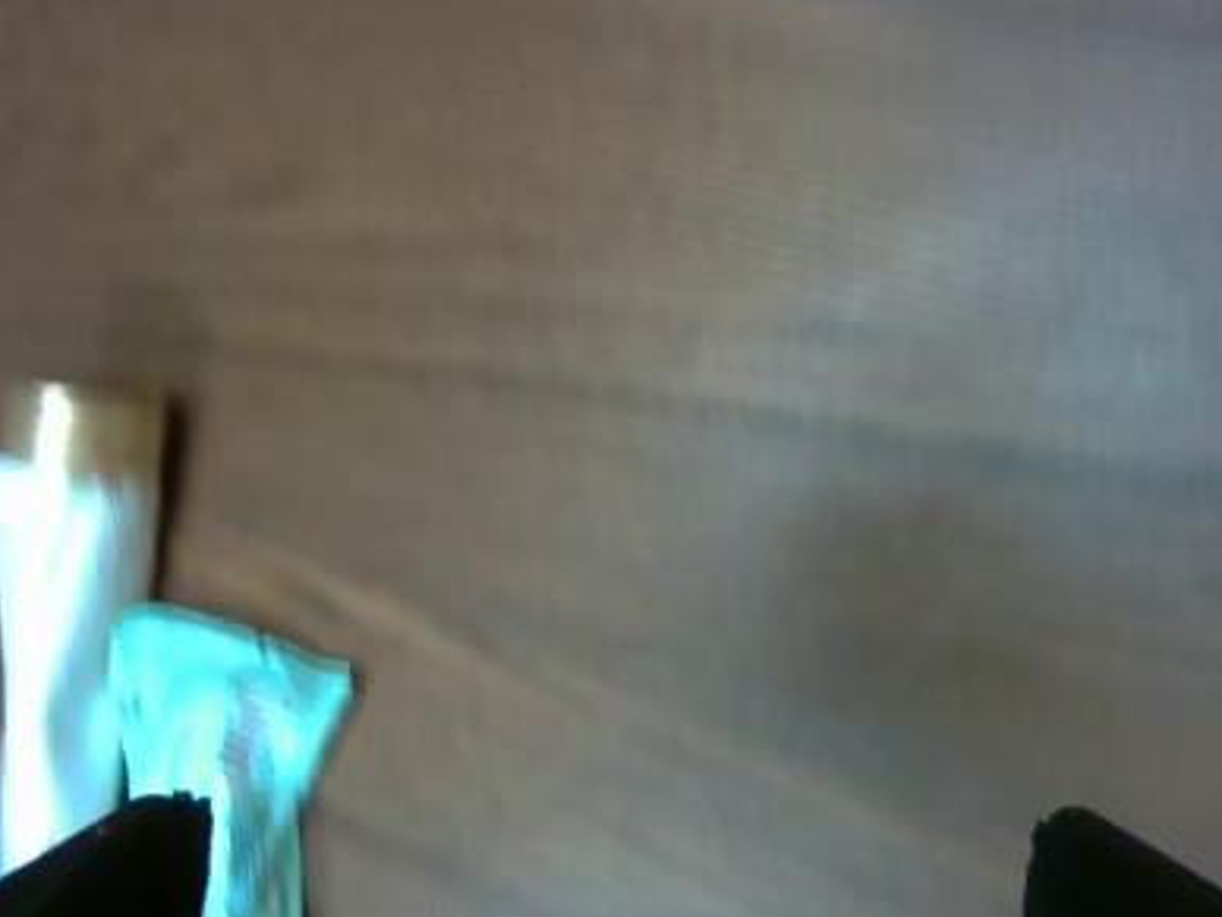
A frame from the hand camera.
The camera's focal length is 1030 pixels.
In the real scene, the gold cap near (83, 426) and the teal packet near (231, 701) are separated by 9.5 centimetres, point to point.
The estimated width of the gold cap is 2.7 centimetres.
